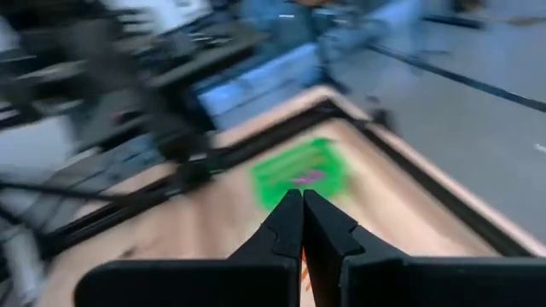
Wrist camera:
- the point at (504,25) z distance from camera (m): 2.38
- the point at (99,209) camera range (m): 0.68
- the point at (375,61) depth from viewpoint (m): 2.71
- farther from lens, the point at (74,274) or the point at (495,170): point at (495,170)
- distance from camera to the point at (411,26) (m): 2.99
